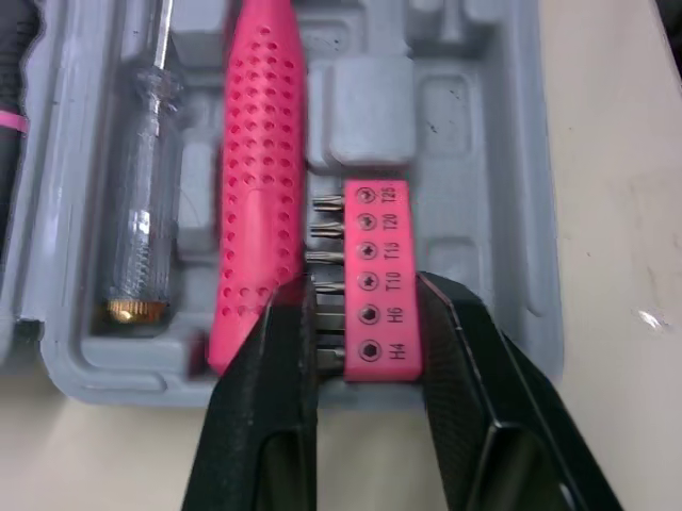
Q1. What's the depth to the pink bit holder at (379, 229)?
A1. 9.7 cm.

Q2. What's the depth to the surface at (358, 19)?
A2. 12.4 cm.

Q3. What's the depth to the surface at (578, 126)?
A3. 13.0 cm.

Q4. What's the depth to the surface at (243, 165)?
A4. 9.8 cm.

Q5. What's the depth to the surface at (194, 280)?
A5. 11.4 cm.

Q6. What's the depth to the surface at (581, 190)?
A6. 12.7 cm.

